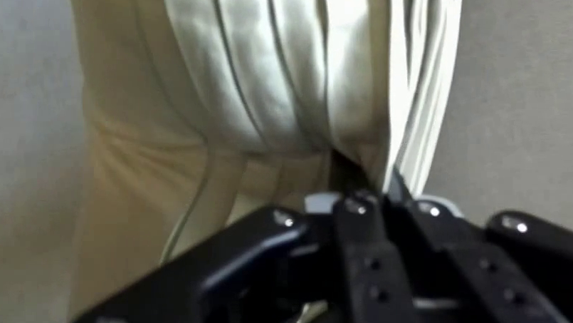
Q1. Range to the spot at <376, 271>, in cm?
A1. 9.7 cm

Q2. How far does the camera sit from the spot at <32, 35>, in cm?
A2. 51.1 cm

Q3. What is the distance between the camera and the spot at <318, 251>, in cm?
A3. 12.3 cm

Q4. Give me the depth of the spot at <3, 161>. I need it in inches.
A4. 19.6 in

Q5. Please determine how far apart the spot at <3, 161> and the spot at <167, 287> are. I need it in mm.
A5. 478 mm

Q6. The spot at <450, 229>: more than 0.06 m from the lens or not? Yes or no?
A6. Yes

